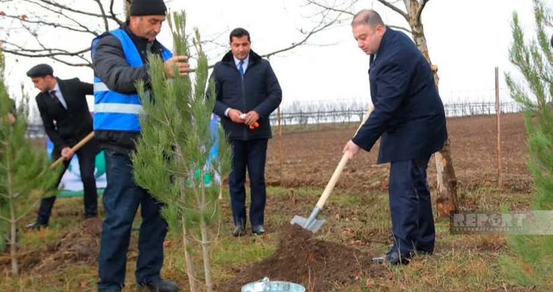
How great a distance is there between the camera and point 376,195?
686cm

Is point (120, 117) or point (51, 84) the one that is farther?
point (51, 84)

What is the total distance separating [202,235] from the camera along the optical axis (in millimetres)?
3211

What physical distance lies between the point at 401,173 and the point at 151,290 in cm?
193

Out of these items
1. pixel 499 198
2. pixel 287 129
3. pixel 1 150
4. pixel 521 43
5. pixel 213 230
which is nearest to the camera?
pixel 521 43

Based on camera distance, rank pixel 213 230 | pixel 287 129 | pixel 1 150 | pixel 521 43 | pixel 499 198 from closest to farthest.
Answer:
pixel 521 43
pixel 213 230
pixel 1 150
pixel 499 198
pixel 287 129

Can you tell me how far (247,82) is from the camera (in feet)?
18.1

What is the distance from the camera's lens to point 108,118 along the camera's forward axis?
3514 mm

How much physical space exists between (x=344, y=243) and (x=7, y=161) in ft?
9.26

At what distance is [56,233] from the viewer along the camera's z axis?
4930mm

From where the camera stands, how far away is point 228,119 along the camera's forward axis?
5.43m

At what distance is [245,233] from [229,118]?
3.72ft

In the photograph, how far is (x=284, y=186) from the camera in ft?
31.9

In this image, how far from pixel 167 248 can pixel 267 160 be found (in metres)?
13.1

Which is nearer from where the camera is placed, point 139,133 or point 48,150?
point 139,133

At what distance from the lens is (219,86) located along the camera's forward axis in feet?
18.3

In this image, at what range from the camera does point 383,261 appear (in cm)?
403

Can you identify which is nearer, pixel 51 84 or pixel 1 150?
pixel 1 150

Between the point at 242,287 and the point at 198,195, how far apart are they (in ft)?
1.87

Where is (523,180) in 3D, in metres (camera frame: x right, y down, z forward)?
(3.57, 0.50, 8.11)

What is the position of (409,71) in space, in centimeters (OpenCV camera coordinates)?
(94, -53, 396)

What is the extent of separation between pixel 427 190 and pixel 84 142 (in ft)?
12.4

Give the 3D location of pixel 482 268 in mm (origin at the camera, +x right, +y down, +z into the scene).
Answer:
(1355, 805, 3678)
